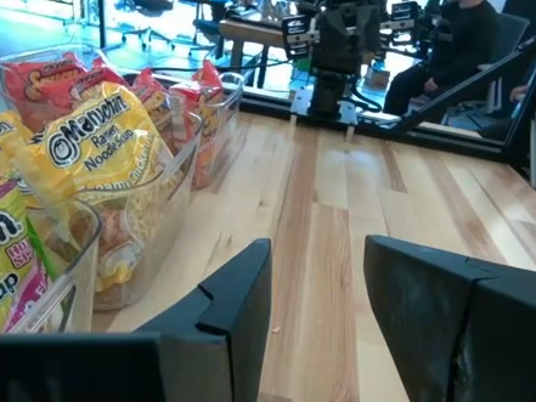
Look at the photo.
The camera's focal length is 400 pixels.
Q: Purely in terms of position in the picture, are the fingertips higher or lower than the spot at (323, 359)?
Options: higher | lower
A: higher
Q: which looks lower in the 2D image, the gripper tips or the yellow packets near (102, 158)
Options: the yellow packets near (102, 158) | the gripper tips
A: the gripper tips
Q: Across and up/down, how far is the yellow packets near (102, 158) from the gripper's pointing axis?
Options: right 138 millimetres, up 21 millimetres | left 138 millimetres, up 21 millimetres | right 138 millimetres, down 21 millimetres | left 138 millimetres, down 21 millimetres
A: left 138 millimetres, down 21 millimetres
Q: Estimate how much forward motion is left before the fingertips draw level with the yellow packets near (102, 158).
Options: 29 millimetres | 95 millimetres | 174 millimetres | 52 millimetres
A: 174 millimetres
